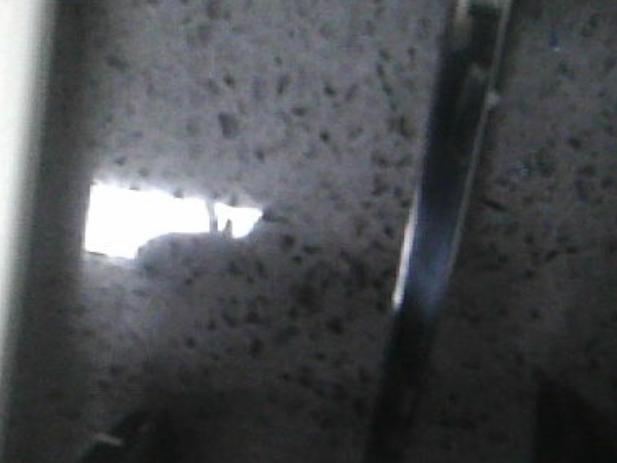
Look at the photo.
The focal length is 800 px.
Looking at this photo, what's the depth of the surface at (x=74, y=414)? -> approx. 12.6 cm
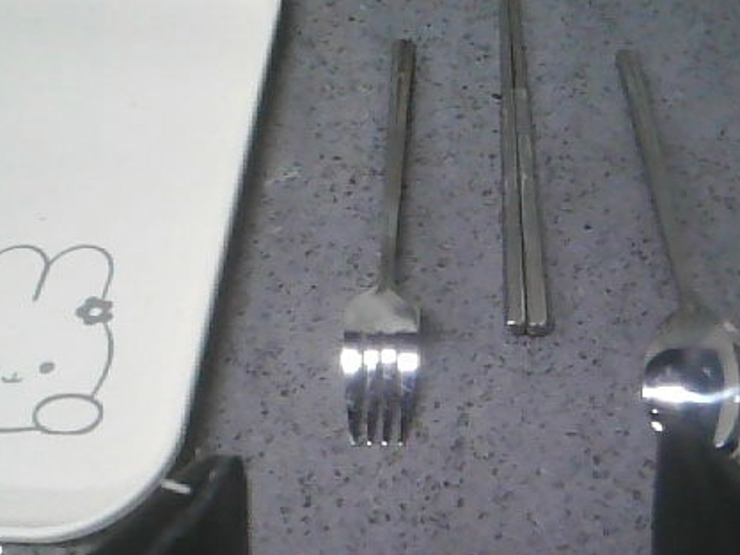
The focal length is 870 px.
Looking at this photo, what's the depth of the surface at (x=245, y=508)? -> approx. 11.7 cm
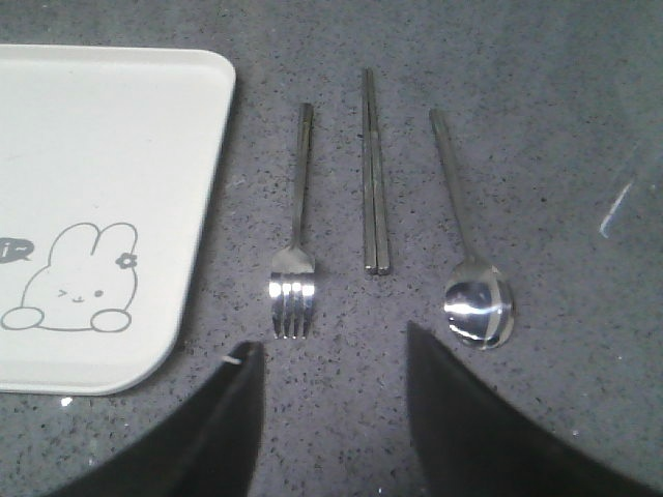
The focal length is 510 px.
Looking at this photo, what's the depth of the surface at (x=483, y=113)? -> approx. 36.6 cm
